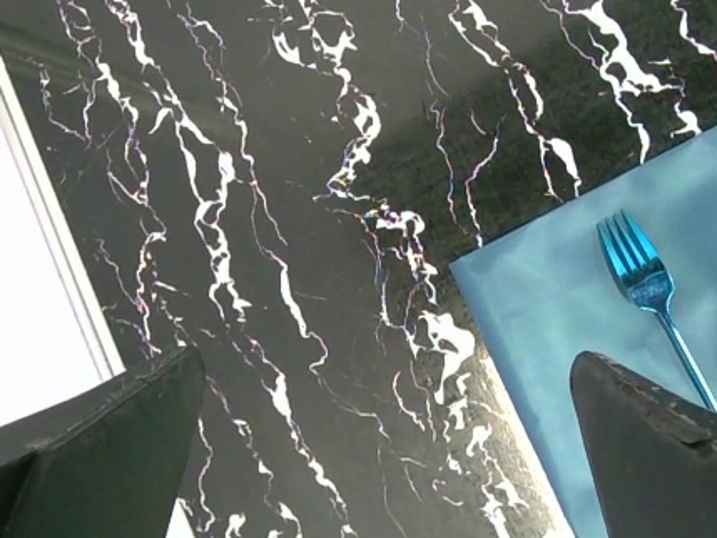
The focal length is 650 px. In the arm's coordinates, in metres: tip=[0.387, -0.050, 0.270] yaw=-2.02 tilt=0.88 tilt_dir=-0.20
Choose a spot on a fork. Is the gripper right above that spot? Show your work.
Fork: at (647, 284)
Spot straight below the gripper: (512, 309)
Offset right in the picture ≈ 0.076 m
Offset up in the picture ≈ 0.015 m
Picture right, in the arm's axes = (cos(yaw), sin(yaw)) = (cos(-2.02), sin(-2.02)) = (-0.434, -0.901)
Picture up, in the arm's axes = (-sin(yaw), cos(yaw)) = (0.901, -0.434)
Move = offset right × picture right + offset up × picture up = 0.076 × (-0.434, -0.901) + 0.015 × (0.901, -0.434) = (-0.019, -0.075) m
Goal = tip + move = (0.387, -0.050) + (-0.019, -0.075) = (0.368, -0.125) m
Distance to move = √((-0.019)² + (-0.075)²) = 0.077 m
Lined up (within 0.02 m)? 0.077 ≥ 0.02, so no
